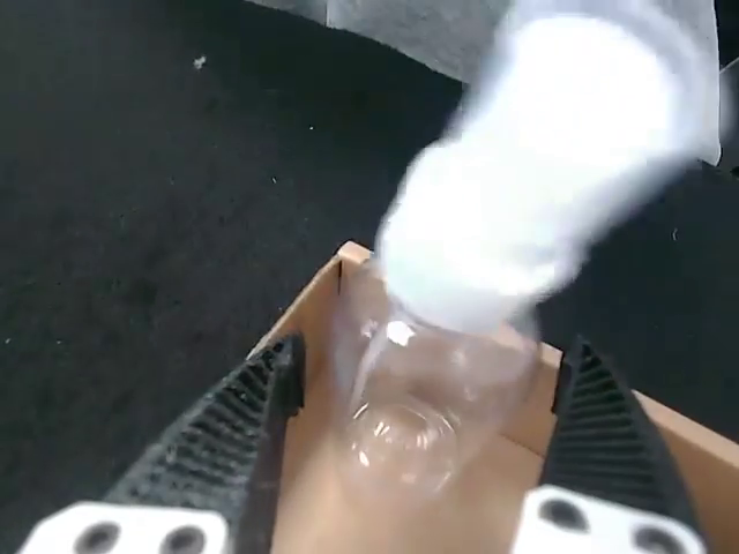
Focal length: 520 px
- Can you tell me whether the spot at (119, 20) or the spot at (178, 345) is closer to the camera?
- the spot at (178, 345)
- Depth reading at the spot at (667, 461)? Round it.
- about 9cm
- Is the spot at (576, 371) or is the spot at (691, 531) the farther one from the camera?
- the spot at (576, 371)
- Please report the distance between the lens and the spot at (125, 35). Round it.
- about 30cm
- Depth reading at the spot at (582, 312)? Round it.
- about 21cm
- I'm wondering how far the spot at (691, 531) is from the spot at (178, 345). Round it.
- about 17cm
